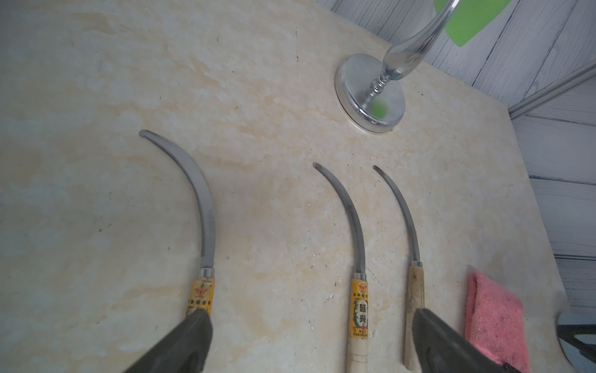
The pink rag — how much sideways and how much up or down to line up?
0.279 m right, then 0.215 m down
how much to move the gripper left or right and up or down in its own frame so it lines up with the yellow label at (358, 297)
0.067 m right, then 0.131 m down
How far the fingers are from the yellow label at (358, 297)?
~0.187 m
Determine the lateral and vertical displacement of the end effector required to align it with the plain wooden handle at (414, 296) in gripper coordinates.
0.156 m right, then 0.162 m down
